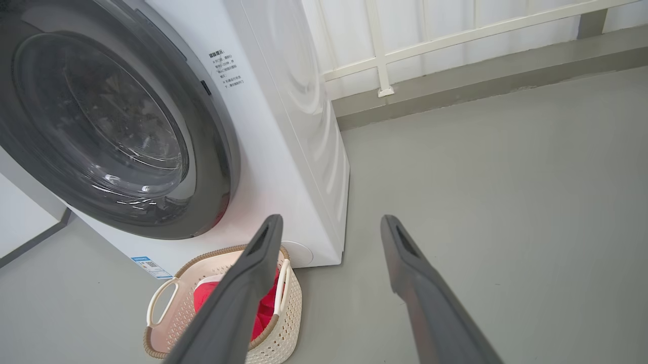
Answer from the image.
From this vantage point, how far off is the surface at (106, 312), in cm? 73.4 centimetres.
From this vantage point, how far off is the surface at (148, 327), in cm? 46.2 centimetres.
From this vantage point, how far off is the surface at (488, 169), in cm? 69.0 centimetres.
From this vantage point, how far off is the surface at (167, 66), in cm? 29.6 centimetres.
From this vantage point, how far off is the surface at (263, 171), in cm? 42.9 centimetres.
